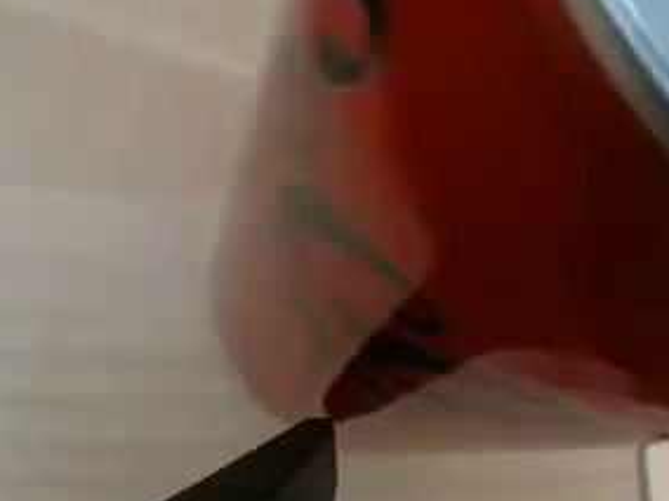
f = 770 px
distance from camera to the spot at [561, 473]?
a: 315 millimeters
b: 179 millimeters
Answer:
b: 179 millimeters
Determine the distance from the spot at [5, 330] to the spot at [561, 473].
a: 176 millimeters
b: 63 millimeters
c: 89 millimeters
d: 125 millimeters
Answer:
d: 125 millimeters
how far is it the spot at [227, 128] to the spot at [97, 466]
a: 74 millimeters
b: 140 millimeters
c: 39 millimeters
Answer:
a: 74 millimeters
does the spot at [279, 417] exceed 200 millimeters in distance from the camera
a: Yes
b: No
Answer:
b: No
